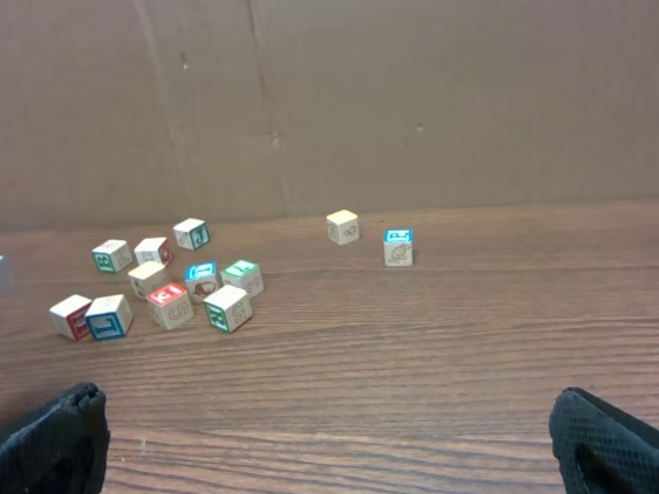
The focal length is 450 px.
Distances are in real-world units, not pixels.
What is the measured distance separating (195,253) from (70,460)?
1.690 feet

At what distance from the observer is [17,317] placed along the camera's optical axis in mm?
491

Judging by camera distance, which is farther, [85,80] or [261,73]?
[85,80]

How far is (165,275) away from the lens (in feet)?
1.614

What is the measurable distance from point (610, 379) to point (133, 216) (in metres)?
0.651

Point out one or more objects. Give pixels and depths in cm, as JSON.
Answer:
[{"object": "cardboard wall", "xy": [452, 96], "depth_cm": 53.9}]

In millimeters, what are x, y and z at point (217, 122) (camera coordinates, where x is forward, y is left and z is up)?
(603, 150, 167)

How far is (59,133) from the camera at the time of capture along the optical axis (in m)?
0.652

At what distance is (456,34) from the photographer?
1.665ft

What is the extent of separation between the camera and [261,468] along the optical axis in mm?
285

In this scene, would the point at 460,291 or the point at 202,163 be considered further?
the point at 202,163

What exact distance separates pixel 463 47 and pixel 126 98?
0.443m

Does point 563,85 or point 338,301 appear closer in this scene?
point 338,301

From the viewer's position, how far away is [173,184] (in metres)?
0.658

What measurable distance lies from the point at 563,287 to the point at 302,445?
0.282 metres

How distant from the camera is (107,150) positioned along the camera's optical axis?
0.651 m

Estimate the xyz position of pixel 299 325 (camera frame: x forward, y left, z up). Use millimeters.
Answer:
(414, 27, -73)

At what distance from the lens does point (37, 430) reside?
7.2 cm
